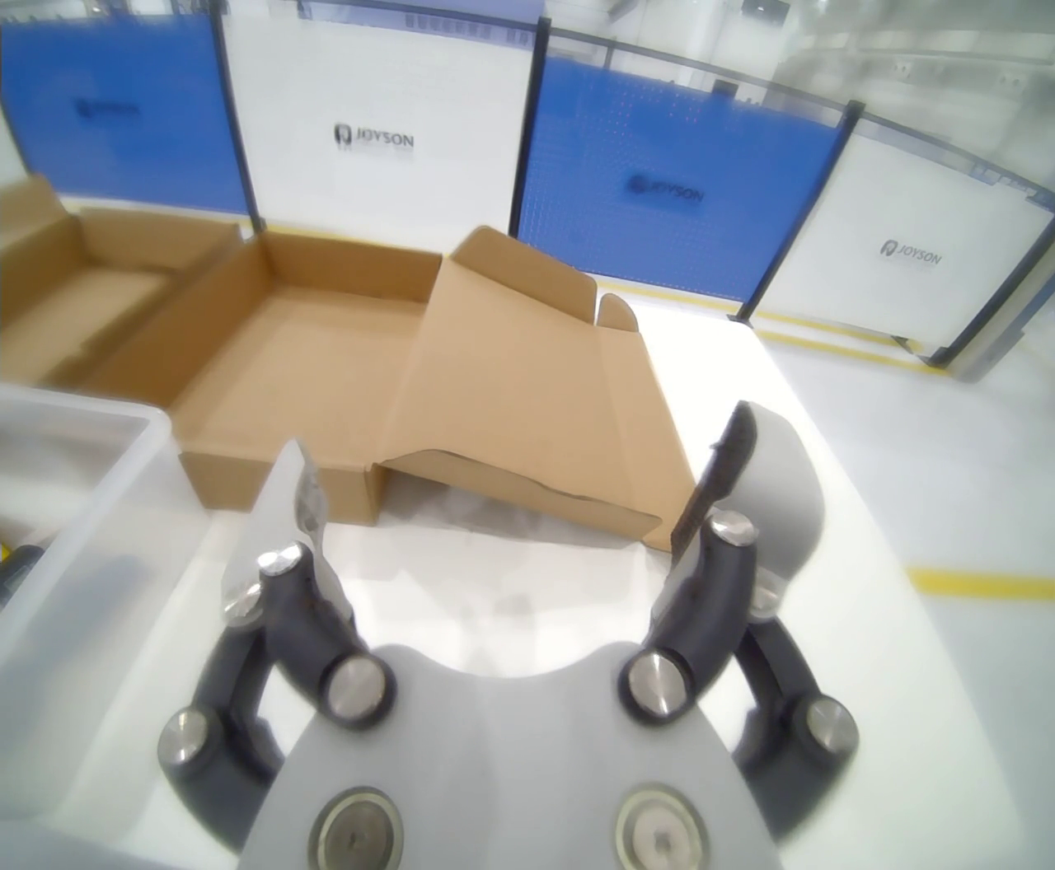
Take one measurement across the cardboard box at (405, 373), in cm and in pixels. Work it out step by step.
Actual span: about 49.2 cm
Edge pixels: (120, 350), (662, 395)
Apparent span = sqrt((662 - 120)^2 + (395 - 350)^2) = 544 px
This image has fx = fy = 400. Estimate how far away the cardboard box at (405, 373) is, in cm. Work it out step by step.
Depth = focal length * actual span / apparent span = 400 * 49.2 / 544 = 36.2 cm
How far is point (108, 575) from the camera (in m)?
0.180
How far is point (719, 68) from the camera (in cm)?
167.2
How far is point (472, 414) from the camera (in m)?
0.303
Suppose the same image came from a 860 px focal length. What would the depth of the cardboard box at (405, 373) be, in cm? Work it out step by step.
Depth = focal length * actual span / apparent span = 860 * 49.2 / 544 = 77.8 cm
